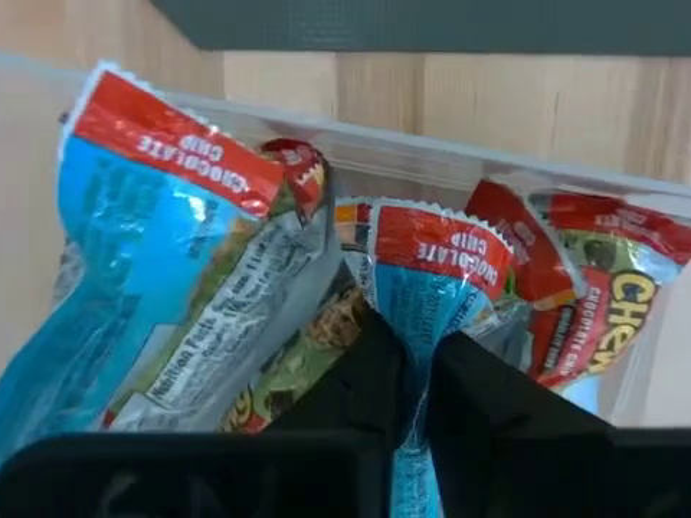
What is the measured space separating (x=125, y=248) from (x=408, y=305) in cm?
5.4

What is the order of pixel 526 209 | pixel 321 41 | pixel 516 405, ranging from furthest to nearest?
pixel 321 41, pixel 526 209, pixel 516 405

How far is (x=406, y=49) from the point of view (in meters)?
0.126

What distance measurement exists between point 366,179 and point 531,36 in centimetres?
5.9

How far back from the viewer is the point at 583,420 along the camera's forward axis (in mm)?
59

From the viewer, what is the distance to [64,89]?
5.34 inches

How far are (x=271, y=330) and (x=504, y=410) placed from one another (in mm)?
62

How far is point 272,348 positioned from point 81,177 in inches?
2.09

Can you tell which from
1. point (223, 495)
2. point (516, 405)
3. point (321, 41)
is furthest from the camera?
point (321, 41)

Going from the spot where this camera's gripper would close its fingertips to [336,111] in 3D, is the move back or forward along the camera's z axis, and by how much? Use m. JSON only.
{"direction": "forward", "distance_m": 0.022}

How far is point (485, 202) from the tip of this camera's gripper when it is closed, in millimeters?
35

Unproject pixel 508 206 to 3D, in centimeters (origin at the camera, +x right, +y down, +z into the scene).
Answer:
(3.8, -1.2, 10.8)

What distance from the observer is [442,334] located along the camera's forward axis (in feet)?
0.291

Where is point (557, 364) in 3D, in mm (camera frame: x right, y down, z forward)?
(47, 23, 100)

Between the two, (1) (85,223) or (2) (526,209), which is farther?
(2) (526,209)

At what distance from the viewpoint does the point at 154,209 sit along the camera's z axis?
8.8 centimetres

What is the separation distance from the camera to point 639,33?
119 mm

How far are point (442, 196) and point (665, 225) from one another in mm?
56

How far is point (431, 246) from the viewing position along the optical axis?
0.090 meters

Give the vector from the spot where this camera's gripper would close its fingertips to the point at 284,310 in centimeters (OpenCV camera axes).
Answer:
(-3.1, -0.6, 0.1)

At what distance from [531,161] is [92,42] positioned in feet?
0.415

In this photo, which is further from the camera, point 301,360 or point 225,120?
point 225,120

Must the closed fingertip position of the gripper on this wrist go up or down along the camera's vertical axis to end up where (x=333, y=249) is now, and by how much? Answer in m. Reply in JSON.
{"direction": "up", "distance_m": 0.020}

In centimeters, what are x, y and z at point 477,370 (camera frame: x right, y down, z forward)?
(2.1, 1.8, 7.4)

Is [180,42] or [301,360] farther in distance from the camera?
[180,42]

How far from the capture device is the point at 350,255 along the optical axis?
0.096 m

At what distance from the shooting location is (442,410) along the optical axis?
81 mm
